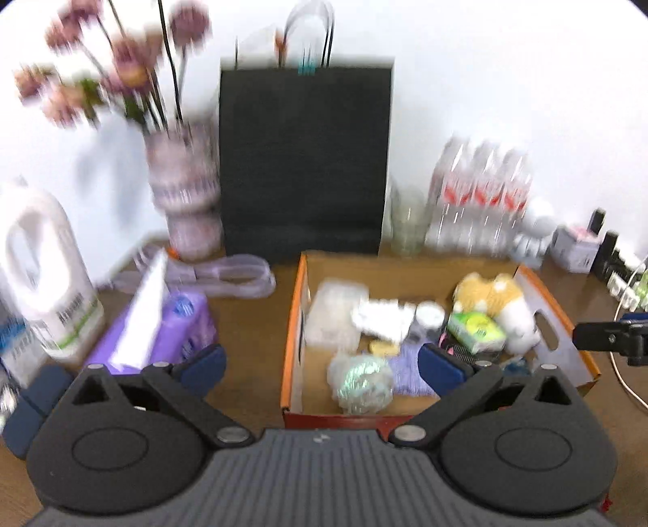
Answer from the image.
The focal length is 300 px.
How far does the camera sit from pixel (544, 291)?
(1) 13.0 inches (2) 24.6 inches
1
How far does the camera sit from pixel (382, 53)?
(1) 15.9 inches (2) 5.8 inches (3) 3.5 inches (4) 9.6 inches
1
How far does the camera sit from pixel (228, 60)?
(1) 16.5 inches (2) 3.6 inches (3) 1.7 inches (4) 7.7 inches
1
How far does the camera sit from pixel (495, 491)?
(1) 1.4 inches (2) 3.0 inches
1
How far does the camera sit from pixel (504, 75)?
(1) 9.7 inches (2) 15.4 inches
2
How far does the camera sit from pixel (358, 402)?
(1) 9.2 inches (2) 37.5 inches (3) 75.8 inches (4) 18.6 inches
1
